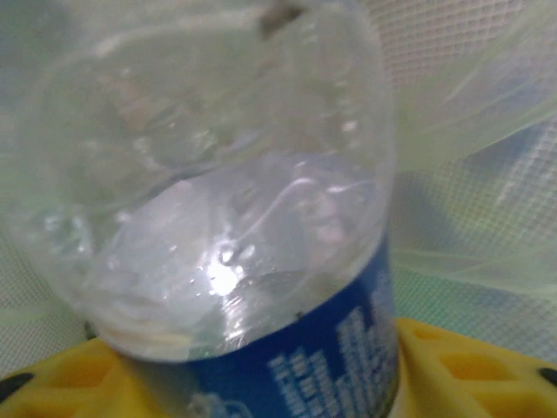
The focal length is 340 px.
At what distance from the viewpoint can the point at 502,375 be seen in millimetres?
65

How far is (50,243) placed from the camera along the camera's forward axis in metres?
0.128

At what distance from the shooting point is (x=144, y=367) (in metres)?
0.066

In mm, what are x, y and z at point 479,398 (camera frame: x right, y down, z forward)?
(33, 31, 56)

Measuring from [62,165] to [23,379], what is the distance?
0.281 feet

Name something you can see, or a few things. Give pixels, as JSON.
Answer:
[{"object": "blue label", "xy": [252, 376]}]

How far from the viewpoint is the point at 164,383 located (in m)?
0.063

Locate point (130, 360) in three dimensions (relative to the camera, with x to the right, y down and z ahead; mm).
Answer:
(-30, 31, 69)

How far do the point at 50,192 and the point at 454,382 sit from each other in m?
0.138

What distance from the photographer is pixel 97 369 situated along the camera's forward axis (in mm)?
72

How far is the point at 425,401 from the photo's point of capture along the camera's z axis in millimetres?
68

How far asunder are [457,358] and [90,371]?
0.077 meters

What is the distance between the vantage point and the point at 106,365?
7.1 cm

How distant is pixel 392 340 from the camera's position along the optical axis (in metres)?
0.073
